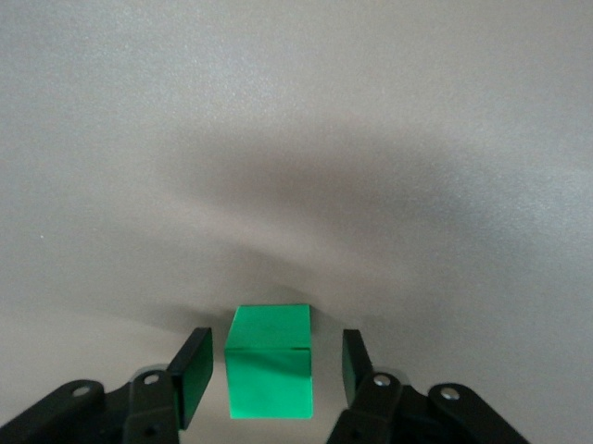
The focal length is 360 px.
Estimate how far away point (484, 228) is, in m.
0.156
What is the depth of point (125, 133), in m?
0.148
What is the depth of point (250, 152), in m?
0.149
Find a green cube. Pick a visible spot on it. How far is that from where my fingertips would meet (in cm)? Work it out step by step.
Where the fingertips would meet: at (276, 361), depth ≈ 16.4 cm
Green cube: at (269, 342), depth ≈ 13.7 cm
Forward = object depth - fingertip depth = 13.7 - 16.4 = -2.7 cm
Right of the fingertips ≈ -0.1 cm
Down from the fingertips ≈ -1.8 cm
Distance = √(forward² + right² + down²) = √((-2.7)² + (-0.1)² + (-1.8)²) = 3.2 cm
